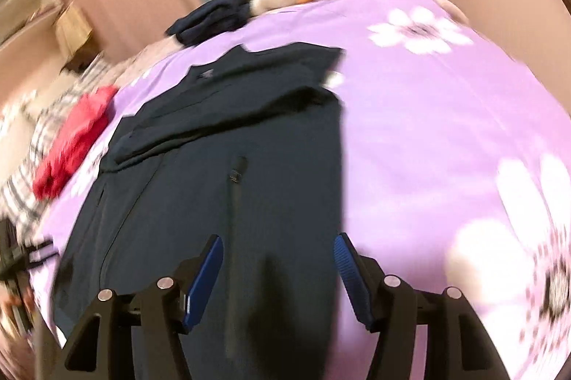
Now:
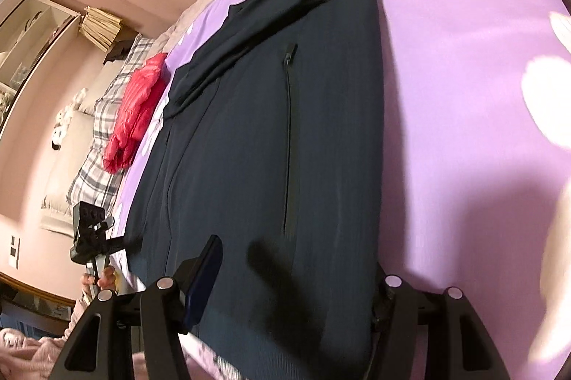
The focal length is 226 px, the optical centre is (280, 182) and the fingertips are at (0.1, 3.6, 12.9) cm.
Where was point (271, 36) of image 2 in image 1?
[224, 132]
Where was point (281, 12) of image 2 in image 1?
[238, 115]
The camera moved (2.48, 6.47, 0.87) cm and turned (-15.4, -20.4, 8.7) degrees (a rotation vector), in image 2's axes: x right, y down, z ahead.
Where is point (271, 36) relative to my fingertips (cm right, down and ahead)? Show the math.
Same point in image 1: (224, 132)
Lens distortion: too large to triangulate
Estimated depth ≈ 25.7 cm
Right of the camera ≈ -1.3 cm
Down from the camera ≈ -19.5 cm
Offset = (right, down, depth) − fingertips = (-1.3, -19.5, 25.7) − (0.1, 3.6, 12.9) = (-1.4, -23.1, 12.8) cm
Between the fingers? no
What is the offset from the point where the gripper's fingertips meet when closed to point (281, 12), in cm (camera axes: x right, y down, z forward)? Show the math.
Same point in image 1: (238, 115)
Lens distortion: too large to triangulate
Estimated depth ≈ 22.4 cm
Right of the camera ≈ 0.1 cm
Down from the camera ≈ -21.3 cm
Offset = (right, down, depth) − fingertips = (0.1, -21.3, 22.4) − (0.1, 3.6, 12.9) = (0.0, -24.9, 9.5) cm
Between the fingers? no
